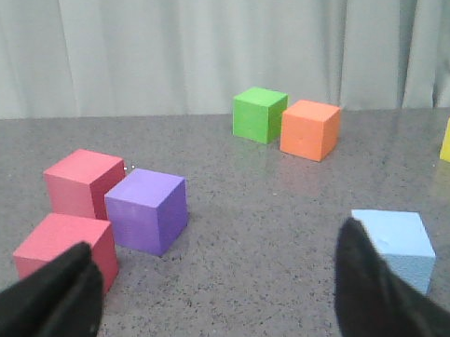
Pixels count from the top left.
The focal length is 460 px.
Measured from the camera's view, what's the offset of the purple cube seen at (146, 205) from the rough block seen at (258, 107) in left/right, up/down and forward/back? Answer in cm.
12 cm left / 13 cm down / 22 cm back
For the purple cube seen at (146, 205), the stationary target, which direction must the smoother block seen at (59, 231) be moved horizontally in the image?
right
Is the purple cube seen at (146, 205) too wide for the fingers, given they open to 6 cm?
yep
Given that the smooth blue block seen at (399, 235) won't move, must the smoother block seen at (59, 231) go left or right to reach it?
right
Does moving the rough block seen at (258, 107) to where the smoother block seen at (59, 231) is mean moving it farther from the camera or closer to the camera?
closer
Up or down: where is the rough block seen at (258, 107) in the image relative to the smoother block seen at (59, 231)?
up
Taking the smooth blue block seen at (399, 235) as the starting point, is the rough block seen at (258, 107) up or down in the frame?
up
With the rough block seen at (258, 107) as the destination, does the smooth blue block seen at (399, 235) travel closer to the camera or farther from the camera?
farther
